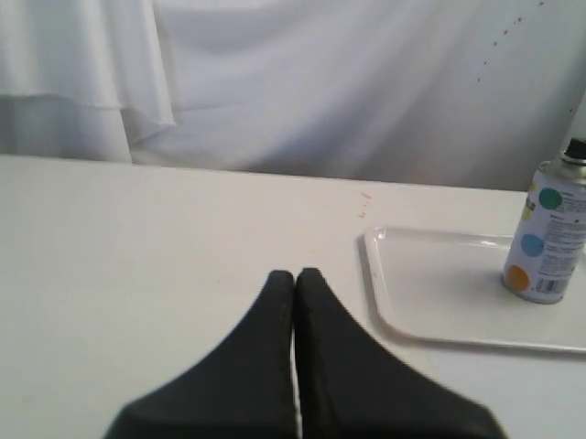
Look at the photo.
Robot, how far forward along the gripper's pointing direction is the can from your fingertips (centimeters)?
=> 30.1
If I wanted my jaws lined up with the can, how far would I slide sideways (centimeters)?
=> right 24.9
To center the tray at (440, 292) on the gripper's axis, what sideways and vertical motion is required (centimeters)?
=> right 15.6, down 18.7
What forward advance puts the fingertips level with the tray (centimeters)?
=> 31.2
